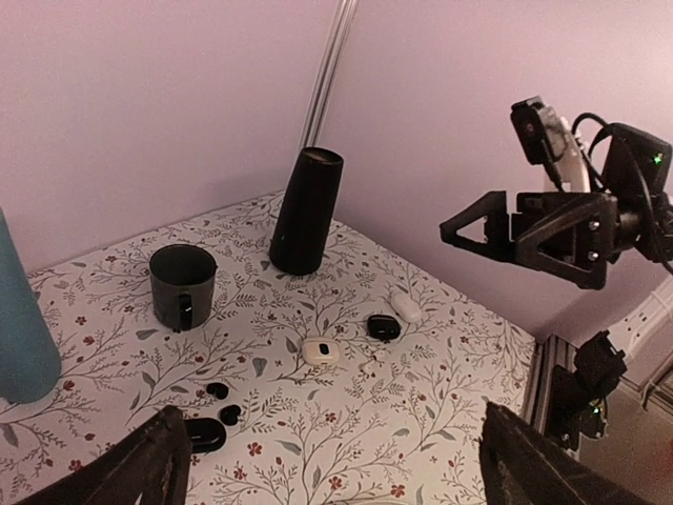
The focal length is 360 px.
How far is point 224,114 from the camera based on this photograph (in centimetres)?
62.7

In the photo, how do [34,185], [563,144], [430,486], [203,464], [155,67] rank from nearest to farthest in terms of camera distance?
1. [563,144]
2. [203,464]
3. [430,486]
4. [34,185]
5. [155,67]

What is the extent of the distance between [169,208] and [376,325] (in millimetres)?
436

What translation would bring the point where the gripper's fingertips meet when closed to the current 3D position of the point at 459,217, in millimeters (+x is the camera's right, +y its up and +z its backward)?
(107, 78, -198)

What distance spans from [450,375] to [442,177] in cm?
41.5

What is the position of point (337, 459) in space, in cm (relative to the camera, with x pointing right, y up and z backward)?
(0.4, -24.0, -36.0)

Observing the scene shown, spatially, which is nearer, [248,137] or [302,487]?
[302,487]

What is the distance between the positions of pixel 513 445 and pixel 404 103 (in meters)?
0.758

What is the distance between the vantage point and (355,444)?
0.382 m

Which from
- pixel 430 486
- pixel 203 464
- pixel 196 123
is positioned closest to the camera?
pixel 203 464

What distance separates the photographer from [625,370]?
395mm

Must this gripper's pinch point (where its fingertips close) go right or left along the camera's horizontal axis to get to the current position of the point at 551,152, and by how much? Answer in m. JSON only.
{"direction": "right", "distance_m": 0.170}

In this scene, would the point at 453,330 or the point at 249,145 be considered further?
the point at 249,145

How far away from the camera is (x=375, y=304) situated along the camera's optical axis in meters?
0.625

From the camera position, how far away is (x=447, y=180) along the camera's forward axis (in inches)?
28.75

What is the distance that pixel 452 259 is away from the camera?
0.783 meters

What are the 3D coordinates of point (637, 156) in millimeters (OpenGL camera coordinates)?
(260, 78, -223)

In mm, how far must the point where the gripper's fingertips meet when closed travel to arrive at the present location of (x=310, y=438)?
330

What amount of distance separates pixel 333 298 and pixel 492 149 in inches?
16.92

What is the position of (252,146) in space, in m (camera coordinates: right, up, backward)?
(-0.174, 0.218, -0.743)

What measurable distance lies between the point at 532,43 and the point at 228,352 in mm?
748

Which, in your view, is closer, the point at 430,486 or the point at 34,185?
the point at 430,486

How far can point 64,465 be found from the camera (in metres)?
0.246

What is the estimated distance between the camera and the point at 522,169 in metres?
0.634

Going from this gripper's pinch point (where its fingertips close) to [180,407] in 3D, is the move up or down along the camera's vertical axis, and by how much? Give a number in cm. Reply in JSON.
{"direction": "down", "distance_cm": 13.1}

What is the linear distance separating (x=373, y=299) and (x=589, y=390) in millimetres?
407

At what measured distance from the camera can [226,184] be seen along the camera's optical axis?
2.410 feet
